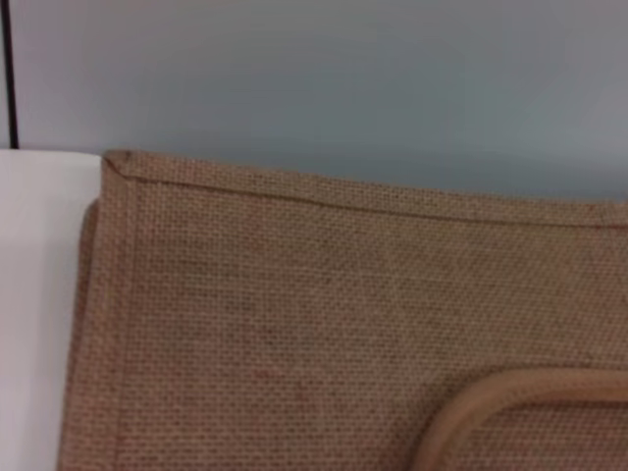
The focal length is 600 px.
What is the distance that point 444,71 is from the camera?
0.287 meters

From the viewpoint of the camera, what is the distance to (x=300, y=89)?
0.930 feet

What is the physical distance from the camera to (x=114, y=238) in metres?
0.250

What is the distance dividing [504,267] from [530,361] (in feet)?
0.166

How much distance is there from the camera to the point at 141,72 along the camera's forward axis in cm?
26.8

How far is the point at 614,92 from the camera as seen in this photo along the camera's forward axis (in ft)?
1.028

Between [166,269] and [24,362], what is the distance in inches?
2.47

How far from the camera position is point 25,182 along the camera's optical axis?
276 mm

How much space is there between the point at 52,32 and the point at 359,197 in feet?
0.508

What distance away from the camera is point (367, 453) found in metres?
0.230

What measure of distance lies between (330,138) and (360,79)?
38mm

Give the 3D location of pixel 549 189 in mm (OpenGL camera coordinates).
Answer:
(146, 29, -364)

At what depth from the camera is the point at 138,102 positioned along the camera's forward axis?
27.9 cm

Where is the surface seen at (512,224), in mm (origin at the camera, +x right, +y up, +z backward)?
(111, 7, -324)

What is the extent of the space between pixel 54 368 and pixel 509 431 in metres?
0.186

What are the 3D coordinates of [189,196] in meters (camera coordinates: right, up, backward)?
(-0.054, 0.019, -0.273)

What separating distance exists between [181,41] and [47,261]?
109mm

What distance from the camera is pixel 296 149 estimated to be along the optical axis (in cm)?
31.2
